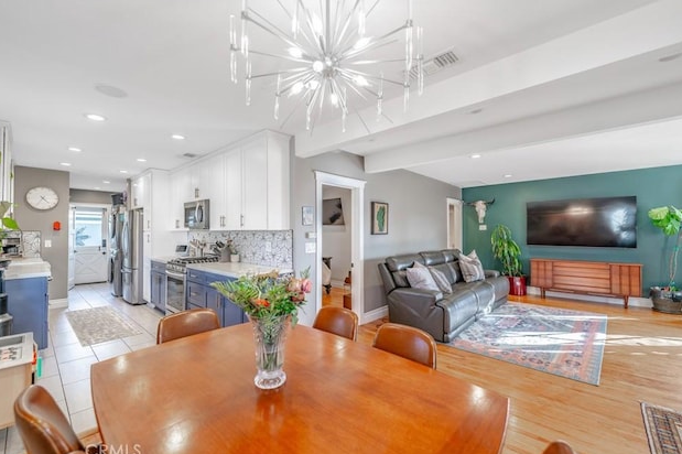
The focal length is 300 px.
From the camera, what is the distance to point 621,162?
16.8 feet

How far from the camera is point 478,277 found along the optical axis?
5362 millimetres

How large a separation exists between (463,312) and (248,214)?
304 centimetres

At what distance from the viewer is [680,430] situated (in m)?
2.08

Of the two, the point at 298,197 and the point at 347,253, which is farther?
the point at 347,253

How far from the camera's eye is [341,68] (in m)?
1.48

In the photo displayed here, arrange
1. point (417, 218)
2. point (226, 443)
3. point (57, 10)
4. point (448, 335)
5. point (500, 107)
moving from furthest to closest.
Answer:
point (417, 218) > point (448, 335) > point (500, 107) > point (57, 10) > point (226, 443)

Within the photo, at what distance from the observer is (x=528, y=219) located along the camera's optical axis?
669 centimetres

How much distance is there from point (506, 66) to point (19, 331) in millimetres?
5189

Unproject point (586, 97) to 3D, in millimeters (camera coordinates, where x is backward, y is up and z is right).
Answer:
(-2558, 1108, 2103)

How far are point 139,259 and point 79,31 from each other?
4.64 meters

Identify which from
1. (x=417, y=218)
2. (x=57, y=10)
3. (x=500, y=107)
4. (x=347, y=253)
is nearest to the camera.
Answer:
(x=57, y=10)

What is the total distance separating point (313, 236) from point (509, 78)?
262 cm

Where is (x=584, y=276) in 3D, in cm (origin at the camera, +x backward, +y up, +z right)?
(-582, -95, 473)

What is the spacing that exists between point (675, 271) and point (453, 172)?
13.5 feet

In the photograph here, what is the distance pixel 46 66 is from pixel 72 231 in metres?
7.40

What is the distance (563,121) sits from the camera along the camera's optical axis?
9.42 feet

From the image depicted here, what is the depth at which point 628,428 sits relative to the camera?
2.11 meters

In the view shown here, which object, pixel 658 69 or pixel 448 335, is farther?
pixel 448 335

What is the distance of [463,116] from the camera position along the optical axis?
3.01m

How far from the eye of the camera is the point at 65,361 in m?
3.18

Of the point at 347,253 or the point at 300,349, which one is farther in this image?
the point at 347,253

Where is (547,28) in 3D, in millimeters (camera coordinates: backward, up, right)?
(-1715, 1142, 1184)
